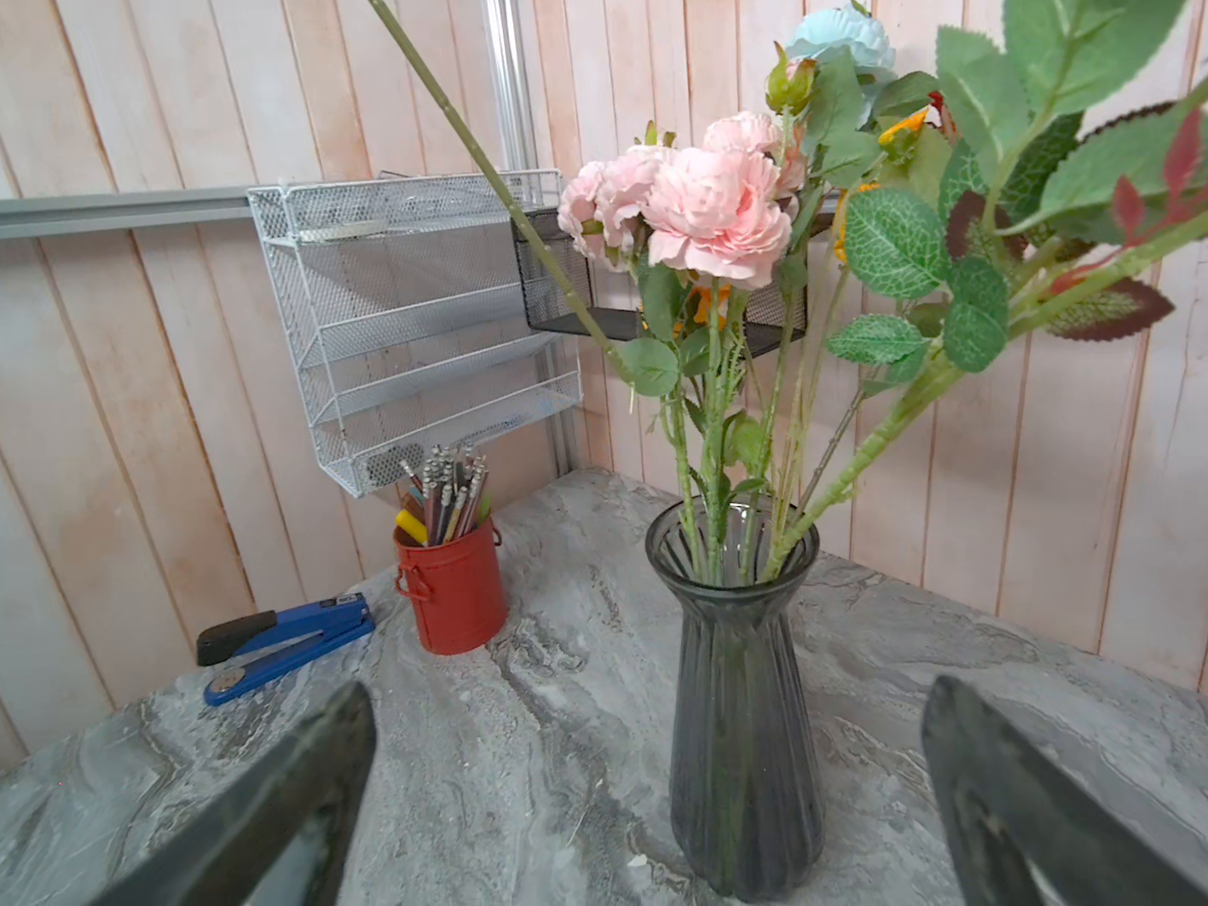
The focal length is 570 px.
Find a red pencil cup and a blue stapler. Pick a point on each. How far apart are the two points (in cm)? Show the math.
Red pencil cup: pixel (450, 580), depth ≈ 56.2 cm
Blue stapler: pixel (320, 626), depth ≈ 59.9 cm
Gap in the image plane ≈ 16.0 cm
Depth gap = 59.9 - 56.2 = 3.7 cm
Straight-line distance = √(gap in the image plane² + depth gap²) = √(16.0² + 3.7²) = 16.4 cm
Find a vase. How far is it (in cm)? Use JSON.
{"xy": [746, 797], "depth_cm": 33.7}
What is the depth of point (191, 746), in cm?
50.8
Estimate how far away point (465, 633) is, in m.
0.579
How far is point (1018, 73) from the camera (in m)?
0.134
